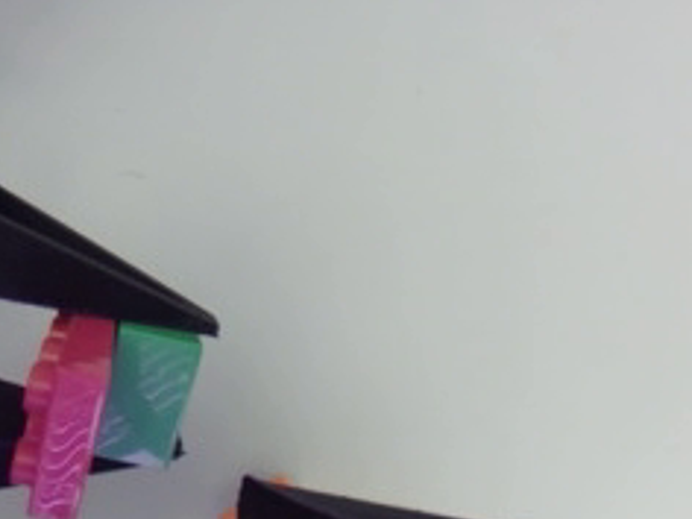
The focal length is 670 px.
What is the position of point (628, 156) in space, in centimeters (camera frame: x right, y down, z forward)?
(15.0, -5.2, 31.9)

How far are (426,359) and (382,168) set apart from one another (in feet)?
0.346

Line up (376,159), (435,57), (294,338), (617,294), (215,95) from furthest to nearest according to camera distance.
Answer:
(215,95)
(435,57)
(376,159)
(294,338)
(617,294)

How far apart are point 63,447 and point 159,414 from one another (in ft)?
0.117

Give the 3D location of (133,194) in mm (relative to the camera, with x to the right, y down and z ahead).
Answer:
(-125, -39, 382)

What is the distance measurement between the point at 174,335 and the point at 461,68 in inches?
11.04

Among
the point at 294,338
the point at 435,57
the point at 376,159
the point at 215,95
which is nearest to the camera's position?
the point at 294,338

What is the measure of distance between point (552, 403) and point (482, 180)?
11.5cm

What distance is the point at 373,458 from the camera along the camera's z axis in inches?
10.94

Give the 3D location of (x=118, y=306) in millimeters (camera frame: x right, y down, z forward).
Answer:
(-49, 10, 137)

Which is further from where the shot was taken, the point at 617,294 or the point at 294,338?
the point at 294,338

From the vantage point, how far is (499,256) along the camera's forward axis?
31.1cm

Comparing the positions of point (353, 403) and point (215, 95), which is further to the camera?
point (215, 95)

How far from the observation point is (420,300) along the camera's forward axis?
1.013 ft

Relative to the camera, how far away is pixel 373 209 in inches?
13.33

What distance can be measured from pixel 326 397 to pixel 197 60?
0.818 feet

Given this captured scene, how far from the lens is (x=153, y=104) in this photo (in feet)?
1.369

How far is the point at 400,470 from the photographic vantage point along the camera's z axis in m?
0.273

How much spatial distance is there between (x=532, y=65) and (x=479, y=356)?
0.170 m

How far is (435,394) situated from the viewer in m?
0.286

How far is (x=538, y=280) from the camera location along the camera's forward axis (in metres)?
0.301

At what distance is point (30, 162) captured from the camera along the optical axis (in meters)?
0.423

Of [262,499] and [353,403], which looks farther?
[353,403]
